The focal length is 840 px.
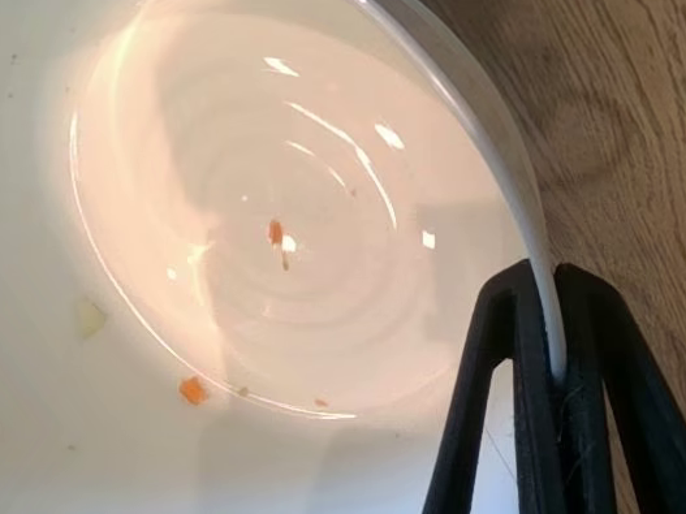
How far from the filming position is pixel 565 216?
2.043ft

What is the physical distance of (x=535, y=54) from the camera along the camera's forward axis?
60.3 cm

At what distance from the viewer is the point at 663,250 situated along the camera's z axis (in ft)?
1.976

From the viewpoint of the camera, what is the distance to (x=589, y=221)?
61.7cm

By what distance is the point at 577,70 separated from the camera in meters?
0.594

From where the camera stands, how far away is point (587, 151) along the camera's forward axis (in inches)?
23.83
